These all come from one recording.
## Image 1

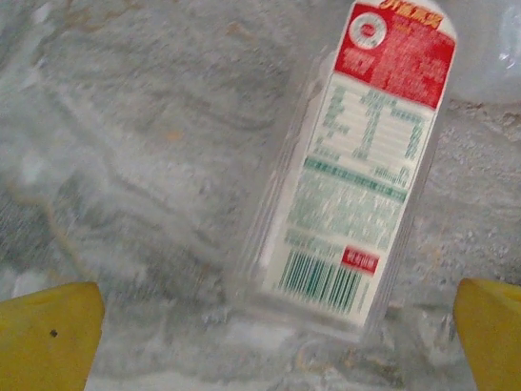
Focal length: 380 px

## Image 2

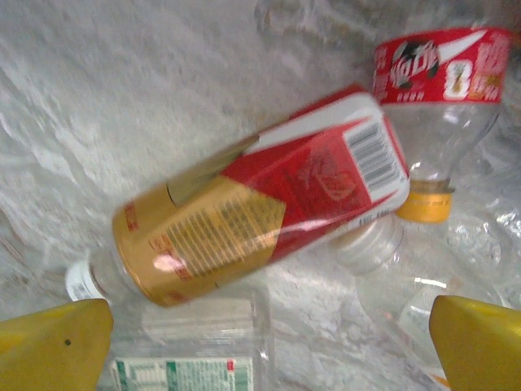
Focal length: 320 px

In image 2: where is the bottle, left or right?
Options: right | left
right
